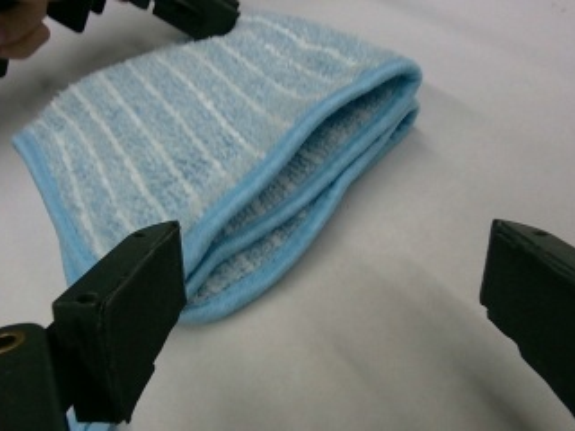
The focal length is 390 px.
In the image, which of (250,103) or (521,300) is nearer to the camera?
(521,300)

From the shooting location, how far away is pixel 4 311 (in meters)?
0.169

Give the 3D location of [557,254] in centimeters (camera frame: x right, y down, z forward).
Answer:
(5.1, 0.7, 7.2)

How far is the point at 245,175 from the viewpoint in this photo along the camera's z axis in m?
0.136

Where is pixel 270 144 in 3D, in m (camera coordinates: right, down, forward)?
(-0.006, -0.025, 0.140)

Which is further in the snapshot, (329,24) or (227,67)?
(329,24)

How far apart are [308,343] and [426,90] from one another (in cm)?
12.5

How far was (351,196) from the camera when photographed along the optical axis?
6.17 inches

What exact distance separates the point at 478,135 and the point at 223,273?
0.116m

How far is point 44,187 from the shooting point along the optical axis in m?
0.171

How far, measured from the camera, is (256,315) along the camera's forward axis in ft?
0.458

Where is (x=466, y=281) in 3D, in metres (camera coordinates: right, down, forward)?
(0.059, 0.022, 0.128)

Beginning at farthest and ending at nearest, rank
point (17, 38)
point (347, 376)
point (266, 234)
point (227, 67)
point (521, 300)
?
point (17, 38), point (227, 67), point (266, 234), point (347, 376), point (521, 300)

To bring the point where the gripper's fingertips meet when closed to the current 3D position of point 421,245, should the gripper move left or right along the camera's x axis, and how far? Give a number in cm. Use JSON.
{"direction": "right", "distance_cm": 3.6}

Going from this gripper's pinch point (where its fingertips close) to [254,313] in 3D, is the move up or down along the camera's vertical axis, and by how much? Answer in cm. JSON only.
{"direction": "down", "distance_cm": 2.9}

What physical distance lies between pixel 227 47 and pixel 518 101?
13.3 cm

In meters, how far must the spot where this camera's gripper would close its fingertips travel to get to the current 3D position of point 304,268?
0.036

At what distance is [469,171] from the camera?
149 mm

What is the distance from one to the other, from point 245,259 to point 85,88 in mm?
128

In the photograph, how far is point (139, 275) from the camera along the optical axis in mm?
72

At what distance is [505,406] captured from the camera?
10.7 centimetres

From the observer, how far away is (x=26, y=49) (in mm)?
219

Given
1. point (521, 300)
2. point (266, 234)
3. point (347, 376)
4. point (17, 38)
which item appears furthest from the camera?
point (17, 38)

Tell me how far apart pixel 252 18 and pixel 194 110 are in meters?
0.066

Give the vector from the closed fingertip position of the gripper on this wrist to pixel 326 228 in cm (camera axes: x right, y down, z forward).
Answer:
(0.3, -0.1, 3.9)

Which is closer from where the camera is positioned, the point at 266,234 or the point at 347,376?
the point at 347,376

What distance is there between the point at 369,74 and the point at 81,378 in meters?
0.122
